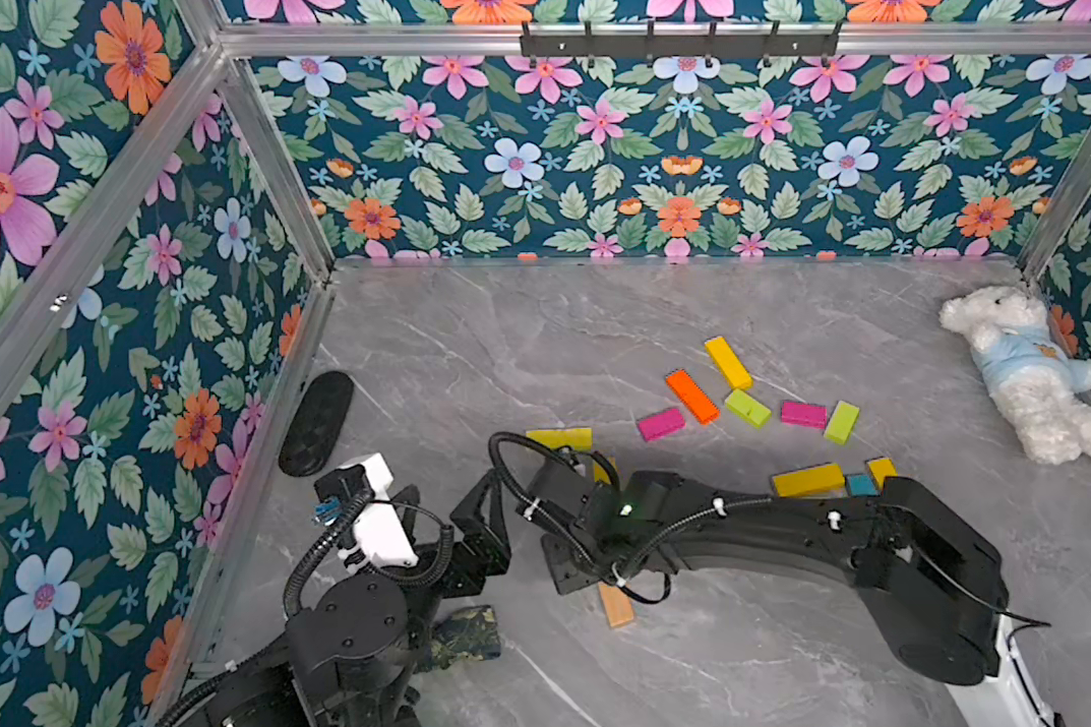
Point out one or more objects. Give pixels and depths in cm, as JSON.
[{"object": "black hook rail", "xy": [713, 44], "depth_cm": 93.5}, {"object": "horizontal aluminium frame bar", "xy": [230, 39], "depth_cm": 94.7}, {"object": "yellow block at back", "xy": [725, 358], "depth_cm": 109.5}, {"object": "floral patterned pouch", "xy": [479, 633], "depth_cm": 83.4}, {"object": "white teddy bear", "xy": [1017, 348], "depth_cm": 99.2}, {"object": "black oval case", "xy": [319, 417], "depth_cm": 100.8}]
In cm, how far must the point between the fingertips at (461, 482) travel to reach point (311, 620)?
21.6
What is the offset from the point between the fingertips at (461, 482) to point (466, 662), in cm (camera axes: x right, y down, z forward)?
-3.1, 23.2, 15.3
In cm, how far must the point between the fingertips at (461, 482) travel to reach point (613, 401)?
40.3
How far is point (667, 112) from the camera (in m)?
1.058
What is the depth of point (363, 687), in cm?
49.1
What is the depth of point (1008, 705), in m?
0.567
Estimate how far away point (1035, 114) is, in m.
1.053
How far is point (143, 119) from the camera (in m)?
0.833
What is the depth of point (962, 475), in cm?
98.7
